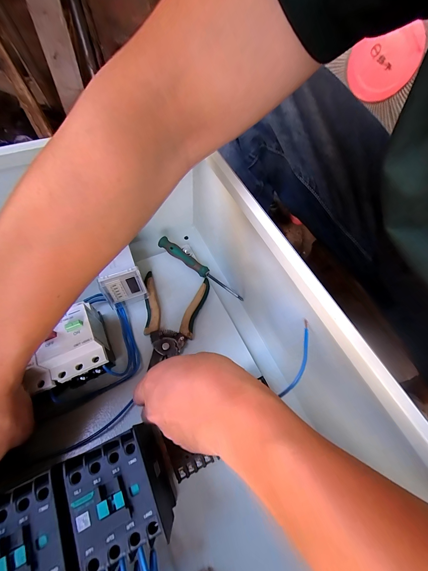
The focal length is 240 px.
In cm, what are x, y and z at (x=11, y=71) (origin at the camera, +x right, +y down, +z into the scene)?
(-38.7, -41.0, 46.7)

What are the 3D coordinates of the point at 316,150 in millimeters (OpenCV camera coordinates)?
(123, -161, 292)

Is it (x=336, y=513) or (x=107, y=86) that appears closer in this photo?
(x=336, y=513)

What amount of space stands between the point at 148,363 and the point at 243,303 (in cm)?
15.2

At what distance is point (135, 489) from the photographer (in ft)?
0.599

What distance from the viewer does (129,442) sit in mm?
196

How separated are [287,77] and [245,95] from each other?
28mm

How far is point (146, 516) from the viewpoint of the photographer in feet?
0.577

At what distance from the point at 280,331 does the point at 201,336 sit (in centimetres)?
11.2

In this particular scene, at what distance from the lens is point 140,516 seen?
0.176 metres

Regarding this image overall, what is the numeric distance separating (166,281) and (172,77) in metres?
0.263

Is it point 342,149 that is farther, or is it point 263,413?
point 342,149

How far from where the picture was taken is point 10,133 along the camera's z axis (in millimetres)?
617

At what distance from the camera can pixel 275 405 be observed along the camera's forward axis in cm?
15.2

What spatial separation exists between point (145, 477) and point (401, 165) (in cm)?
30.8

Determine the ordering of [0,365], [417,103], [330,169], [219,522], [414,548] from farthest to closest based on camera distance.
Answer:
1. [330,169]
2. [219,522]
3. [0,365]
4. [417,103]
5. [414,548]

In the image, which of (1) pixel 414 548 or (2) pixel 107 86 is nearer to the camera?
(1) pixel 414 548

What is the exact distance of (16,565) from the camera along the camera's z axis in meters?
0.156

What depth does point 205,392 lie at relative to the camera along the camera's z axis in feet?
0.588

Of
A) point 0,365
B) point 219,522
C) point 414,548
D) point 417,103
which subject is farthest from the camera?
point 219,522

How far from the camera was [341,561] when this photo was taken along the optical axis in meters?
0.102

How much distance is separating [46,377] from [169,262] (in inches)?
8.41

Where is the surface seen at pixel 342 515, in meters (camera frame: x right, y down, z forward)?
(0.056, 0.100, 0.106)
